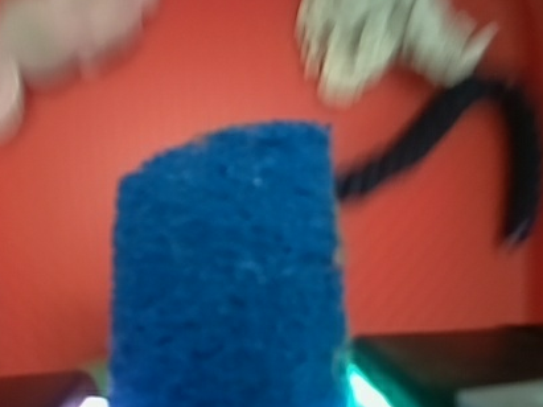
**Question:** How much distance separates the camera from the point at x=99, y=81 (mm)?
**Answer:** Its depth is about 219 millimetres.

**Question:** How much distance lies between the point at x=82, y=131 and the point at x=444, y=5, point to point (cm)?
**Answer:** Just about 20.8 centimetres.

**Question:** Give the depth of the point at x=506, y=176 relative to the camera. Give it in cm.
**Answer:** It's about 25.5 centimetres away.

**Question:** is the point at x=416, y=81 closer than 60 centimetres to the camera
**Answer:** Yes.

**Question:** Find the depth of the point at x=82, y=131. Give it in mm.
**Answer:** The camera is 215 millimetres from the point at x=82, y=131.

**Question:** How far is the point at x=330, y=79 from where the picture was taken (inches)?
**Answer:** Maybe 9.1 inches.

